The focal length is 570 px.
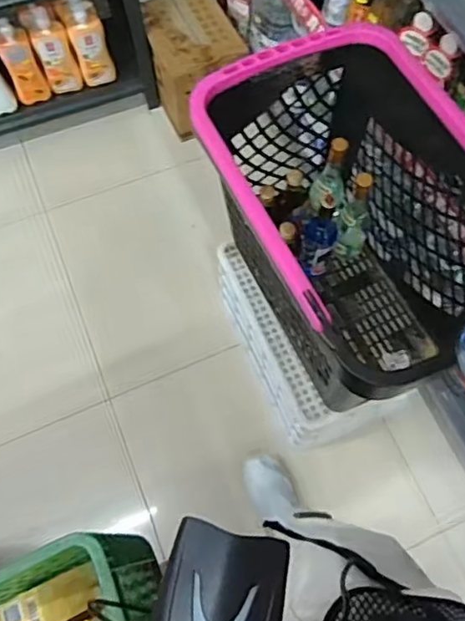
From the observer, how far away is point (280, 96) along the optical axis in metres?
0.995

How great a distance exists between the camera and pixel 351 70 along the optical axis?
40.66 inches

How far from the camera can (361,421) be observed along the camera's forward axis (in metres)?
1.367

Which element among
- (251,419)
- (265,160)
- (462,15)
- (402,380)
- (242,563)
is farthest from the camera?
(251,419)

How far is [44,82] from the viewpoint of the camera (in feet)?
5.246

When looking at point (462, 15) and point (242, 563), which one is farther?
point (462, 15)

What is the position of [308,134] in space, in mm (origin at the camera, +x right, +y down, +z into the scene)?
(152, -351, 1101)

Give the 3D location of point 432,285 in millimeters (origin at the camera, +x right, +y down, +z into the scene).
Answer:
(387, -53, 1088)

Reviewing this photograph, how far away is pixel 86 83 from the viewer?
1643mm

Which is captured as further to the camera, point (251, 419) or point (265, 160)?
point (251, 419)

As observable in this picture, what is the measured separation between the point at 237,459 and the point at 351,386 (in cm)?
69.0

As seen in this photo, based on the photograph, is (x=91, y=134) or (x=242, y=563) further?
(x=91, y=134)

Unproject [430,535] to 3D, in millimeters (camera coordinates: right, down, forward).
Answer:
(452, 500, 1324)

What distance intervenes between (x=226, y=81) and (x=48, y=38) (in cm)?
86.1

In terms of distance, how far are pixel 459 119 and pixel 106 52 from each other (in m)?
1.094

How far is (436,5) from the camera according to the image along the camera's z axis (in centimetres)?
89.4

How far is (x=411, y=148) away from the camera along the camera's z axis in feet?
3.257

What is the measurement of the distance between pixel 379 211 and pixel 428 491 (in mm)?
673

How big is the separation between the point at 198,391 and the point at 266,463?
26.4 centimetres

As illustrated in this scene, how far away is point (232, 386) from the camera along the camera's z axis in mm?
1433

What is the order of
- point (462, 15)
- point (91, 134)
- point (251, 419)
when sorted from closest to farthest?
1. point (462, 15)
2. point (251, 419)
3. point (91, 134)

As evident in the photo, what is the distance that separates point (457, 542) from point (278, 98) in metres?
1.050

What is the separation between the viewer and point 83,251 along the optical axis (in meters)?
1.619
